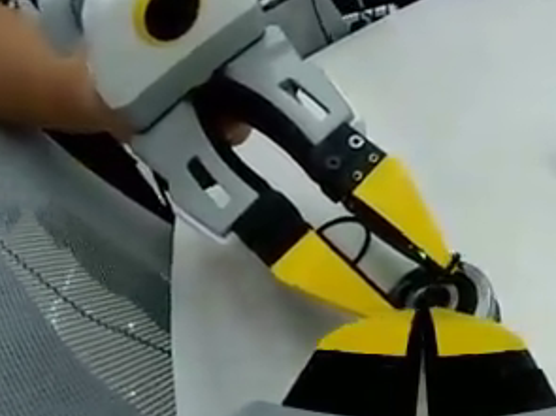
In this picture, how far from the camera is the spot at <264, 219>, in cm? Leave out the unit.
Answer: 14.5
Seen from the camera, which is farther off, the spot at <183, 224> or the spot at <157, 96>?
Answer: spot at <183, 224>
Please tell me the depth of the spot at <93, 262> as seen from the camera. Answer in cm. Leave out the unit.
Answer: 28.7
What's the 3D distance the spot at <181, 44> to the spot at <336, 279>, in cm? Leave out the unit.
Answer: 10.2
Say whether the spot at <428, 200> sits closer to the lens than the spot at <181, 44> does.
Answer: no
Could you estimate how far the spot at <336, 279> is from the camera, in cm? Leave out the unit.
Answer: 13.5
